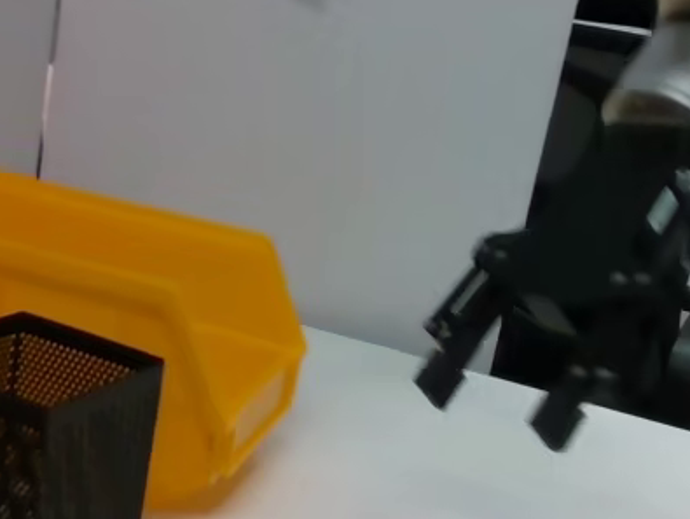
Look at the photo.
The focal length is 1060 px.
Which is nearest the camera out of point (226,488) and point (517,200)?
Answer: Point (226,488)
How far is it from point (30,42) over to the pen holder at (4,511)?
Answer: 0.560 meters
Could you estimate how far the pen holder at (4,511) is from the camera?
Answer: 0.370 meters
